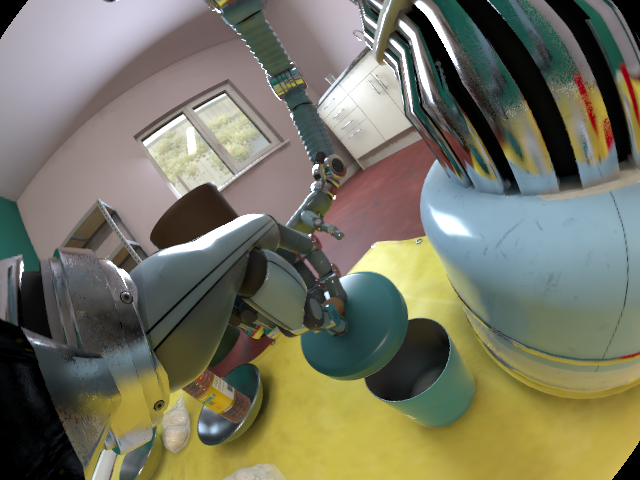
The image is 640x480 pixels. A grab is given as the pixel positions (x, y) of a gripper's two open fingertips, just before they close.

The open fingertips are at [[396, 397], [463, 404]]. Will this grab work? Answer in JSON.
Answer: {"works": true}

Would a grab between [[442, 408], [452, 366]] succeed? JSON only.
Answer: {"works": false, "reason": "finger_hits_object"}

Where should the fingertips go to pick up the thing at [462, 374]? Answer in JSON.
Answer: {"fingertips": [[419, 389], [424, 425]]}

